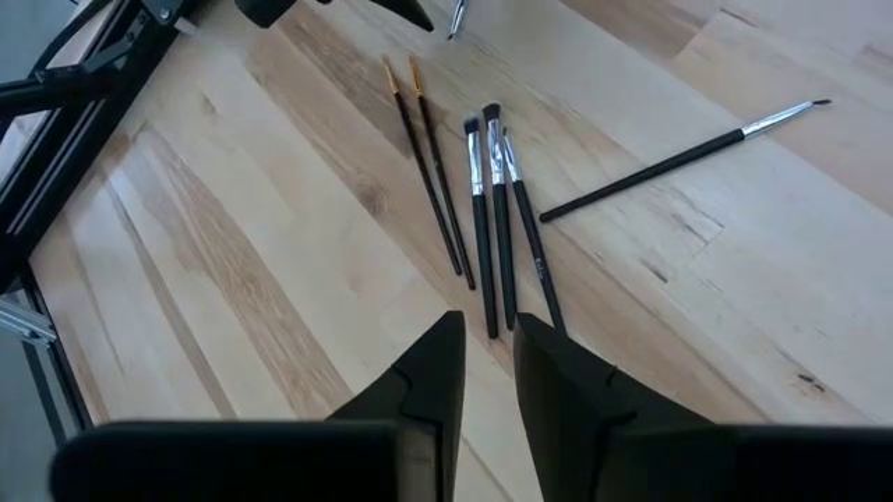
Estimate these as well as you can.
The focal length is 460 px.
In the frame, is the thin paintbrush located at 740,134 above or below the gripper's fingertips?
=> above
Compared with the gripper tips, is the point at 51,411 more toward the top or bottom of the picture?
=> bottom
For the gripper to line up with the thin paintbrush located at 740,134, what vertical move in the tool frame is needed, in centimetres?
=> up by 3.3 cm
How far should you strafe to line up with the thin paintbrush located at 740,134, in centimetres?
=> right by 13.2 cm
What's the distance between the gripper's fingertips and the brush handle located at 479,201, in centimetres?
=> 16.7 cm
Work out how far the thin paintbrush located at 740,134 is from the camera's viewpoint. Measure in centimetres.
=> 21.9 cm
